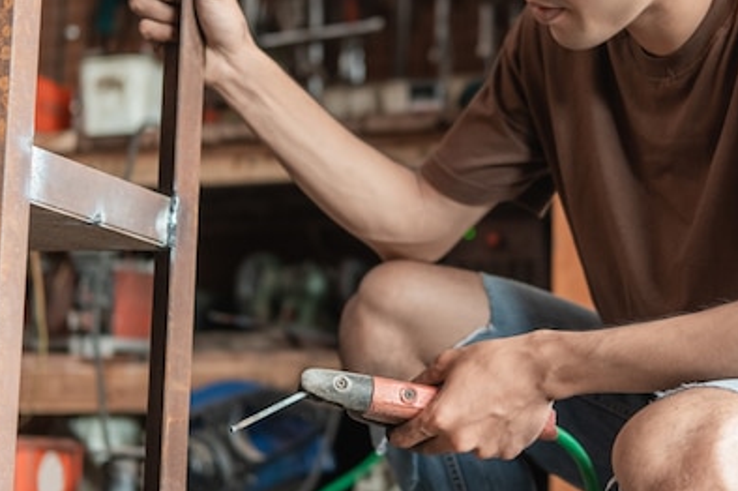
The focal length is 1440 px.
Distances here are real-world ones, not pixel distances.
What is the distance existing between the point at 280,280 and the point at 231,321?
0.17m

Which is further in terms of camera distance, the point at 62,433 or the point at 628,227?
the point at 62,433

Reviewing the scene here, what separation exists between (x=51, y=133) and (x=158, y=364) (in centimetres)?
241

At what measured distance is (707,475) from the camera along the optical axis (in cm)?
128

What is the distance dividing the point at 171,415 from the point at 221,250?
9.39 feet

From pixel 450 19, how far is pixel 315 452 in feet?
4.63

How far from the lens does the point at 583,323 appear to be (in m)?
1.84

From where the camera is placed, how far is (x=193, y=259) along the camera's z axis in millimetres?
1562

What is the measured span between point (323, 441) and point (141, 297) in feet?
2.46

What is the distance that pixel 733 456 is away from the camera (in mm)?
1284

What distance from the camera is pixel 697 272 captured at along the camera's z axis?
1598 mm

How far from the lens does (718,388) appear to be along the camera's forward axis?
1.34 meters

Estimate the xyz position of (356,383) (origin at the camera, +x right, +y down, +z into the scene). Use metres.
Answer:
(-0.01, 0.13, 1.34)

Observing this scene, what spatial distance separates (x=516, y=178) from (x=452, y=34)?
223 centimetres

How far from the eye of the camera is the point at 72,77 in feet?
14.6

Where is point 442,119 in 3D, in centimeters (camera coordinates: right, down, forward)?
(17, -29, 326)

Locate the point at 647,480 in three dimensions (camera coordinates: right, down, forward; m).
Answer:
(0.25, 0.21, 1.31)

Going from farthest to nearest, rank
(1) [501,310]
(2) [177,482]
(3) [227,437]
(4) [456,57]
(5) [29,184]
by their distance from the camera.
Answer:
(4) [456,57]
(3) [227,437]
(1) [501,310]
(2) [177,482]
(5) [29,184]

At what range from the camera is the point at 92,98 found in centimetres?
378

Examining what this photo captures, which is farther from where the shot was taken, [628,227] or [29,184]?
[628,227]

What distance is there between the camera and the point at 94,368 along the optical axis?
3.49 metres

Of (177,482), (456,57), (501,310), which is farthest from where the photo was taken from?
(456,57)
